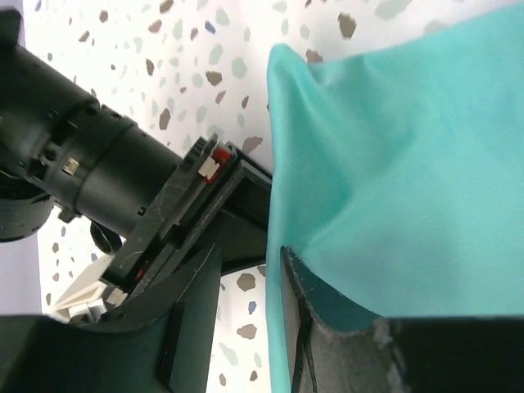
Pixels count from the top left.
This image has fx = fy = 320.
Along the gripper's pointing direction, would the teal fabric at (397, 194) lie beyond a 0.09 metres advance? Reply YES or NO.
NO
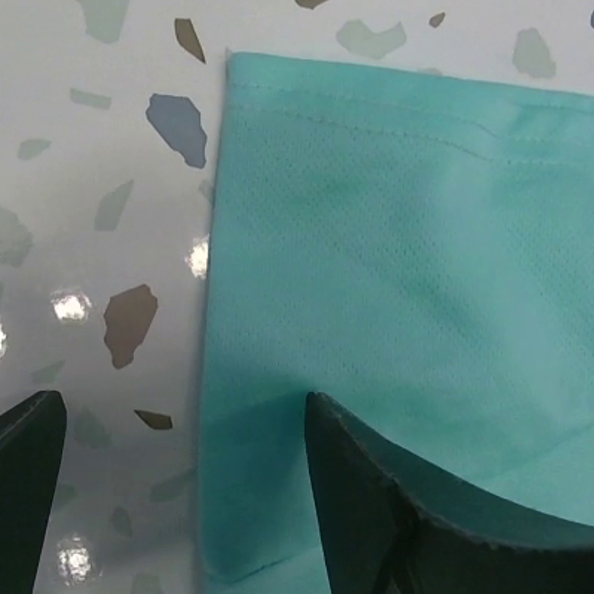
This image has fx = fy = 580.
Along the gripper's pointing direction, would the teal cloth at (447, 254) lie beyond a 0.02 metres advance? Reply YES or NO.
YES
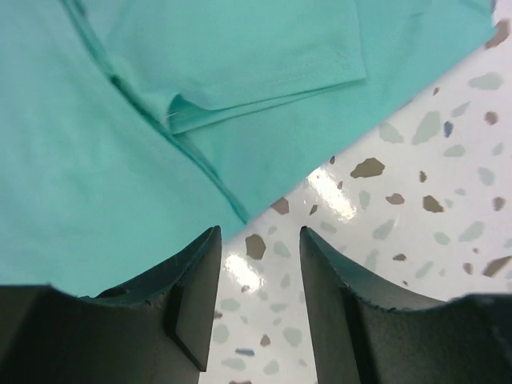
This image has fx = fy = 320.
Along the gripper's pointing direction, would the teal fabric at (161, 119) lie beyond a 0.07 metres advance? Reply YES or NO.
YES
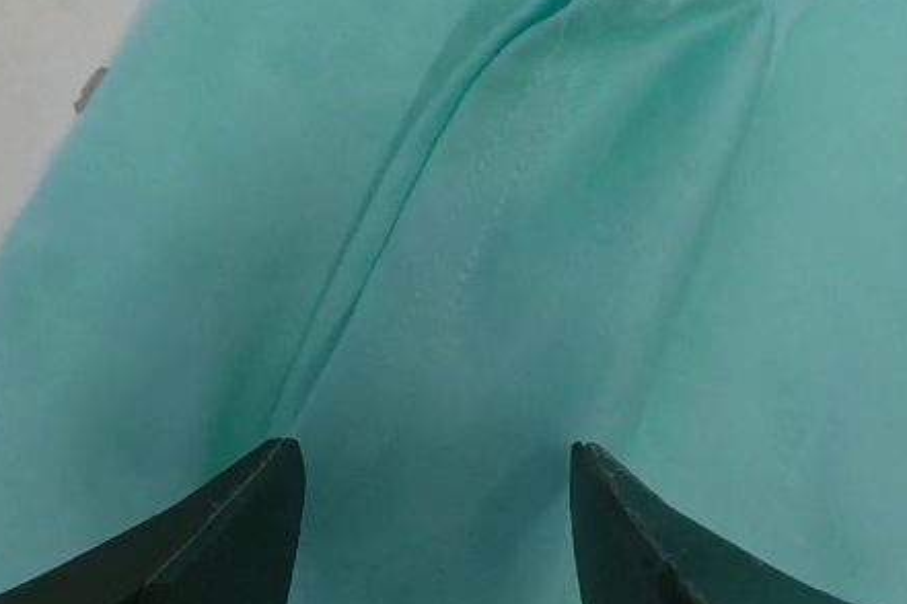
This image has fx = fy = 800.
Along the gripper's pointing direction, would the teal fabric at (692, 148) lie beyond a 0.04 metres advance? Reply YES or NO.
YES
